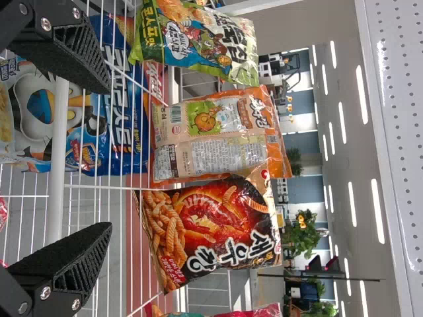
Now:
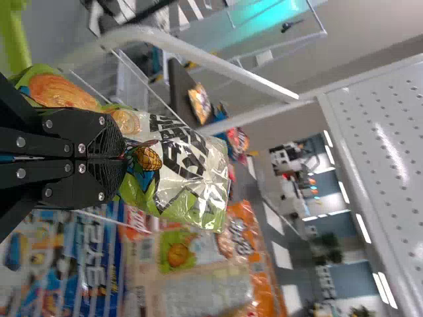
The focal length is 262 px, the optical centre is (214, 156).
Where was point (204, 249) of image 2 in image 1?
[228, 120]
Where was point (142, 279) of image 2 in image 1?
[173, 138]
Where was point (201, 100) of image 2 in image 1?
out of view
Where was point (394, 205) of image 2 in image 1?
[398, 97]
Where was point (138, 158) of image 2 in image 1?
moved
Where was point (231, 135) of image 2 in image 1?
hidden
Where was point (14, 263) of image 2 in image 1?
[46, 117]
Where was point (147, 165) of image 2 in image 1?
moved
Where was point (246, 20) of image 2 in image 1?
out of view
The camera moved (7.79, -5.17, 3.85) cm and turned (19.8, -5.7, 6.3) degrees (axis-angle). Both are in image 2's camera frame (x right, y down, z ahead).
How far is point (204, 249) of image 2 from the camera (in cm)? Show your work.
In image 1: (228, 120)
Lens distortion: small
Corrected for the turn = (228, 120) rotated by (-19.8, 5.7, -6.3) degrees = (256, 209)
Parallax in x = 256 - 204 = 52 px
Pixels from centre = 256 - 214 = 42 px
Depth = (focal length * move right - pixels from centre * move ahead) / parallax = (262 * 7.79 - 42 * 3.85) / 52 = (2040.98 - 161.7) / 52 = 1879.28 / 52 = 36.1 cm
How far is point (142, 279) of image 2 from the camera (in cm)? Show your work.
In image 1: (173, 138)
Lens distortion: small
Corrected for the turn = (173, 138) rotated by (-19.8, 5.7, -6.3) degrees = (202, 233)
Parallax in x = 202 - 142 = 60 px
Pixels from centre = 202 - 214 = -12 px
Depth = (focal length * move right - pixels from centre * move ahead) / parallax = (262 * 7.79 - (-12) * 3.85) / 60 = (2040.98 - (-46.2)) / 60 = 2087.18 / 60 = 34.8 cm
